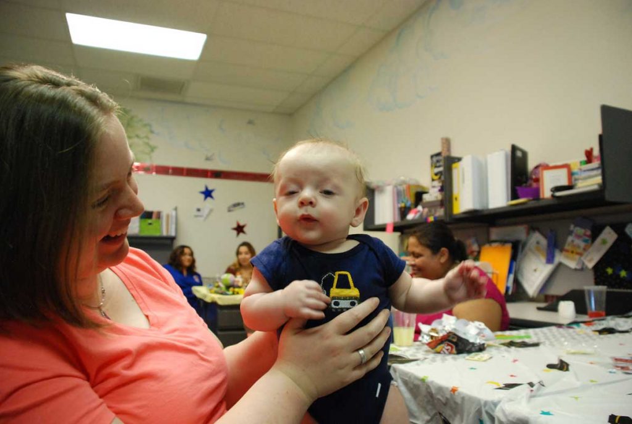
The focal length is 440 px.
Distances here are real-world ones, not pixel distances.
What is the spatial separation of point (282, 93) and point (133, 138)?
2326mm

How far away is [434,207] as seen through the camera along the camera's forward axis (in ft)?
11.6

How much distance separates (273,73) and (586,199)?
4.21 metres

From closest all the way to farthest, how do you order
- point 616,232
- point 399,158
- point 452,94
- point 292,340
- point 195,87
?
point 292,340, point 616,232, point 452,94, point 399,158, point 195,87

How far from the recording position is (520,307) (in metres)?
2.87

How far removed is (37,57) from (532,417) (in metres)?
6.07

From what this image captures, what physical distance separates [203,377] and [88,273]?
30 cm

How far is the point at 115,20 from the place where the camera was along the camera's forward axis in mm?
4370

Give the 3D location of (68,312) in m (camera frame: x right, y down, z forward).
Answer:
(-0.41, 0.17, 0.73)

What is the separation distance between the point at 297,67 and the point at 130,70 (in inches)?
83.7

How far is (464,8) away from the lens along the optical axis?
359 cm

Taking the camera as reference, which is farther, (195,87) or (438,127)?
(195,87)

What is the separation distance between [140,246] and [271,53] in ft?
11.0

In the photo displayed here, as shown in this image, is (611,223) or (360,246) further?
(611,223)

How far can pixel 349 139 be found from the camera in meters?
5.49

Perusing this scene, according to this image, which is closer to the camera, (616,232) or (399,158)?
(616,232)

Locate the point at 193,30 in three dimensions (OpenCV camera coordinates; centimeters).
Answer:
(-127, -188, 451)

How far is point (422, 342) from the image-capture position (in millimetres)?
1863

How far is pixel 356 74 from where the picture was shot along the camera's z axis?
5.28m

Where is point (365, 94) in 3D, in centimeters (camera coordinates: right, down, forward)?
(58, -137, 508)

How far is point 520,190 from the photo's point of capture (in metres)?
2.79

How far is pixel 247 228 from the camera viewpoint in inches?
279

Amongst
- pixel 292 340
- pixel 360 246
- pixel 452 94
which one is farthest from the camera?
pixel 452 94
